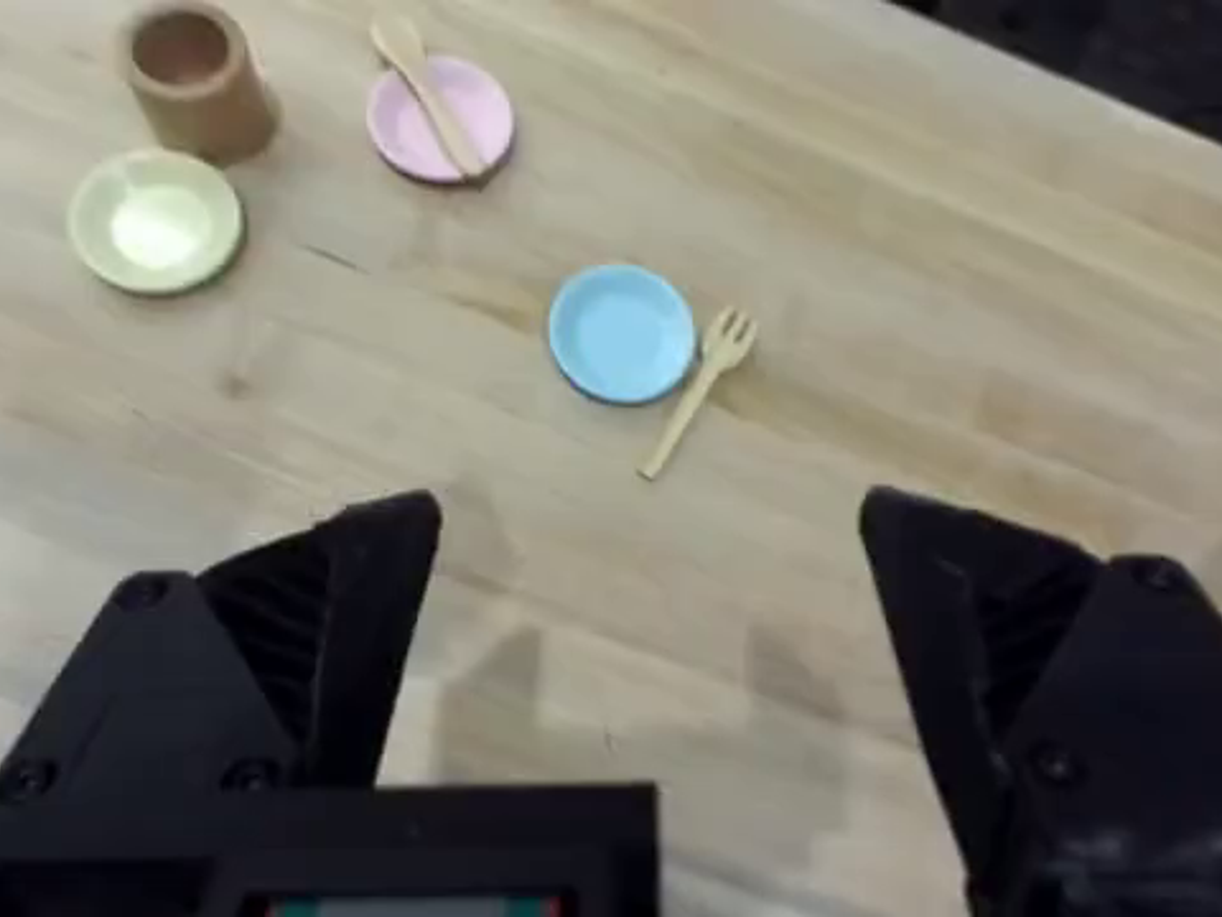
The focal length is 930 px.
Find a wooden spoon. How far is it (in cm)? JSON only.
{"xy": [423, 90], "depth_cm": 51.9}
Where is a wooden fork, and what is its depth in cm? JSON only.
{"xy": [701, 390], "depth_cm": 49.9}
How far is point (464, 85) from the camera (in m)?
0.525
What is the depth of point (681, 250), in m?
0.529
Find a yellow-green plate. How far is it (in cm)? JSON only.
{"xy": [156, 220], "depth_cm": 47.4}
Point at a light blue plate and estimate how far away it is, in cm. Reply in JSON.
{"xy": [625, 334], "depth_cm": 50.1}
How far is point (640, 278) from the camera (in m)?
0.508
